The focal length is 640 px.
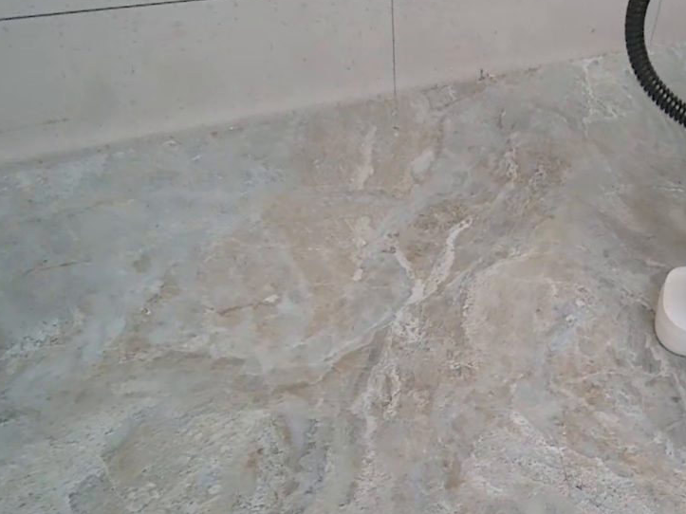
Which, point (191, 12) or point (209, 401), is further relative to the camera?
point (191, 12)

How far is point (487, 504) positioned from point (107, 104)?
15.46 inches

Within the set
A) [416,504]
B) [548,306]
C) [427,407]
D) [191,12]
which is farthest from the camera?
[191,12]

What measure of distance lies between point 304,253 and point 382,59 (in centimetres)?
22.6

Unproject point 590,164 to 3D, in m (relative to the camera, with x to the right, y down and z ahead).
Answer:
(0.202, -0.073, 0.509)

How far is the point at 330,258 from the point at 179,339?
0.102 metres

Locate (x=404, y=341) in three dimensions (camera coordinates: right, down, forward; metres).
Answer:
(0.038, 0.048, 0.386)

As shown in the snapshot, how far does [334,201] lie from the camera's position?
482mm

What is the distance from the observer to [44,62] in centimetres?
51.9

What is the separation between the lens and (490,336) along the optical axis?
385 mm

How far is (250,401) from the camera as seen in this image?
363mm

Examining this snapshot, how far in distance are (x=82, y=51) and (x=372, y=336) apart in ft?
0.904

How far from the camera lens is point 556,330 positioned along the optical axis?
385mm

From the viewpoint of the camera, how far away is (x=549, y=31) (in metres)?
0.639

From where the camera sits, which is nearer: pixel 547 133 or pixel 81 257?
pixel 81 257

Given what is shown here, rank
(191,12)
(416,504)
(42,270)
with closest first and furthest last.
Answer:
(416,504) → (42,270) → (191,12)

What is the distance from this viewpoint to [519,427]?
0.335 metres

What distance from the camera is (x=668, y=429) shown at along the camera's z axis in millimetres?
324

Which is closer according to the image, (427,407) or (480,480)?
(480,480)

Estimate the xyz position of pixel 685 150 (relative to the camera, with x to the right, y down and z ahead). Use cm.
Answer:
(29.8, -9.2, 52.3)

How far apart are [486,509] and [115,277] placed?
0.258 metres

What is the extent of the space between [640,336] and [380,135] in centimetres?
26.0

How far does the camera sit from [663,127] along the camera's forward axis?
0.548 metres
